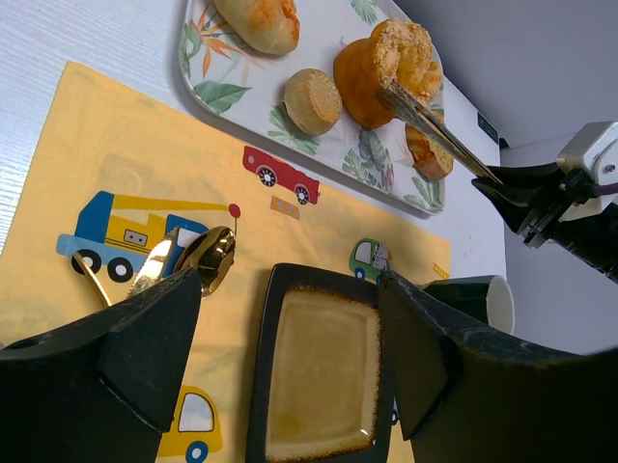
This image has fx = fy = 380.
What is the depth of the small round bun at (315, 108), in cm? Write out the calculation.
Actual size: about 6.6 cm
Opposite edges: (297, 72), (327, 131)
Size in pixels = sqrt((327 - 297)^2 + (131 - 72)^2) = 66 px
Distance = focal length * actual size / size in pixels = 380 * 6.6 / 66 = 38.0 cm
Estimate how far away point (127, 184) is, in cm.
28.6
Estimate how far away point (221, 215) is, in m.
0.34
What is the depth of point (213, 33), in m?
0.35
